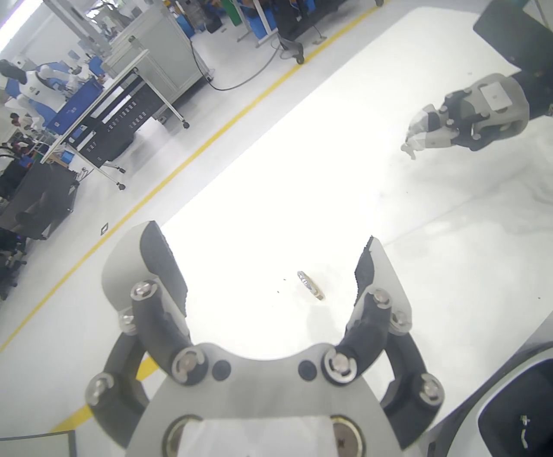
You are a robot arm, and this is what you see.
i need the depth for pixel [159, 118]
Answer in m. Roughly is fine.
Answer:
Its depth is about 2.7 meters.
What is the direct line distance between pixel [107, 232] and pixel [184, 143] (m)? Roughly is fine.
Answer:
That's roughly 1.3 meters.
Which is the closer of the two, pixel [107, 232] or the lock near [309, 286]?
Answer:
Pretty sure it's the lock near [309, 286].
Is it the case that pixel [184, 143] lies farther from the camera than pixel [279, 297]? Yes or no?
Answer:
Yes.
